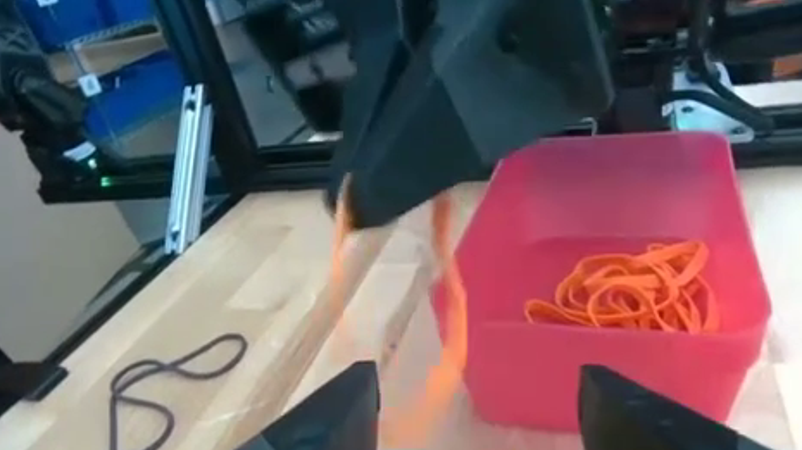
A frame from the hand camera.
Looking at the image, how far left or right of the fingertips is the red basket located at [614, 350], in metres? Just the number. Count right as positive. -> 0.057
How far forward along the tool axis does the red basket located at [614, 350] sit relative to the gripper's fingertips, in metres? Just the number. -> 0.090
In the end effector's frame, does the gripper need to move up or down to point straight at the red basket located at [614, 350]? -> down
